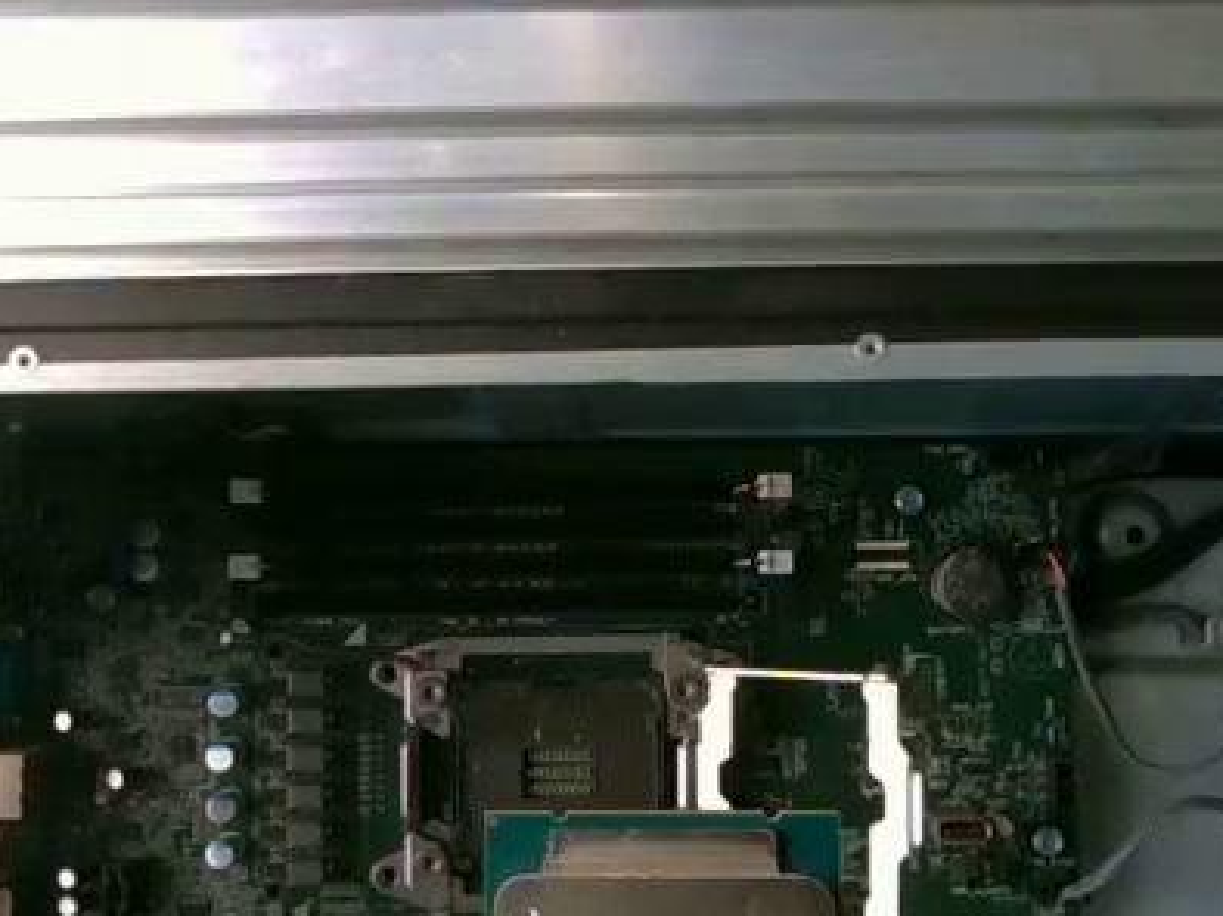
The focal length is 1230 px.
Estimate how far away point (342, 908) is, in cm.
33.8
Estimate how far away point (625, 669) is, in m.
0.340
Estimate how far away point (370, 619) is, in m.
0.343
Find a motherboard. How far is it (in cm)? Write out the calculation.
Pixel: (271, 662)
Edges: (30, 775), (1070, 750)
Span in the image = √((1070 − 30)² + (775 − 750)²) = 1040 px
Physical span ≈ 28.3 cm
Depth = focal length × physical span / span in the image = 1230 × 28.3 / 1040 = 33.5 cm
